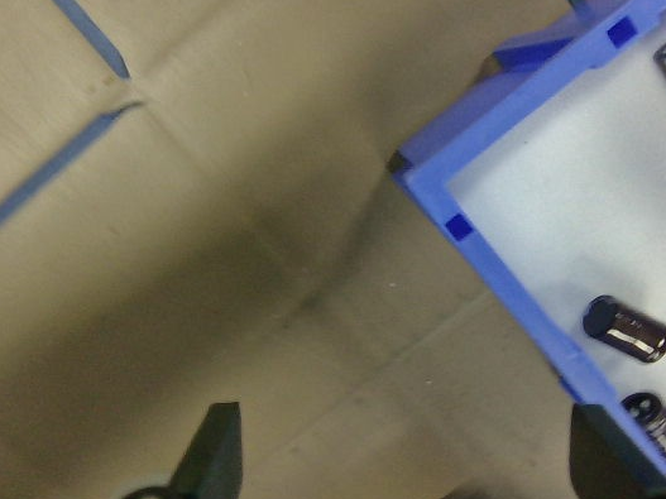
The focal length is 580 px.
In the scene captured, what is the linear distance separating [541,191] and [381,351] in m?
0.14

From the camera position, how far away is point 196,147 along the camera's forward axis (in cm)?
34.3

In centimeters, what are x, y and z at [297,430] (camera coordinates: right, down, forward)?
(-2.4, 12.1, 39.5)

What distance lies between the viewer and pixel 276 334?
37.7 cm

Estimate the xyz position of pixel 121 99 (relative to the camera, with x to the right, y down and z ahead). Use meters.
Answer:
(-0.120, -0.086, 0.333)

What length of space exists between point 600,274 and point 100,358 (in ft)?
1.05

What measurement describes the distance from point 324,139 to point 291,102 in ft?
0.09

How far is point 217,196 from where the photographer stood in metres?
0.35

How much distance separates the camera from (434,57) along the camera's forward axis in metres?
0.33

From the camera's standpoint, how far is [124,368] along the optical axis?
1.233 feet

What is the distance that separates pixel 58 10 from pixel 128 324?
0.18 m

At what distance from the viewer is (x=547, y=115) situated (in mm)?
338

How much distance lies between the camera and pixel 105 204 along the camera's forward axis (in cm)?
34.9

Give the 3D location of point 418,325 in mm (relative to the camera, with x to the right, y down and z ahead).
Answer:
(56, 49, 381)

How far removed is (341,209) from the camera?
0.36 m

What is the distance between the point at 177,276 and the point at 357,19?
186 millimetres

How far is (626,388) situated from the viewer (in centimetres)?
38.8

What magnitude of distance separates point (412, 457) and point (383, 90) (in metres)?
0.25
